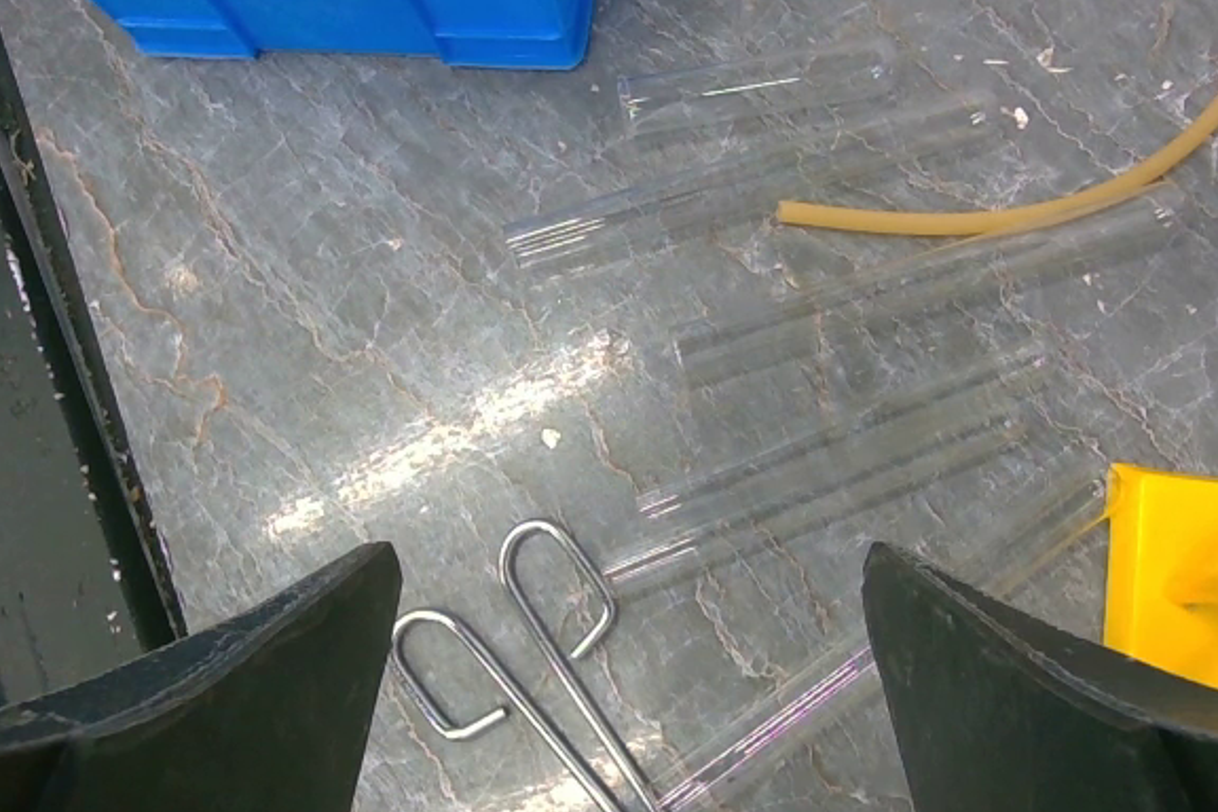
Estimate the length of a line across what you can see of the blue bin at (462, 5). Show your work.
Real size ≈ 18.6 cm
Opposite edges: (100, 8), (591, 8)
Size in the image = 591 − 100 = 491 px
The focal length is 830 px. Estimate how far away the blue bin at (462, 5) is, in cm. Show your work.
Depth = focal length × real size ÷ size in the image = 830 × 18.6 ÷ 491 = 31.4 cm
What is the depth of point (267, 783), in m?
0.10
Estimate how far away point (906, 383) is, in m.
0.28
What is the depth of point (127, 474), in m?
0.31
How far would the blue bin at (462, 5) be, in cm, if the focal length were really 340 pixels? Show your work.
Depth = focal length × real size ÷ size in the image = 340 × 18.6 ÷ 491 = 12.9 cm
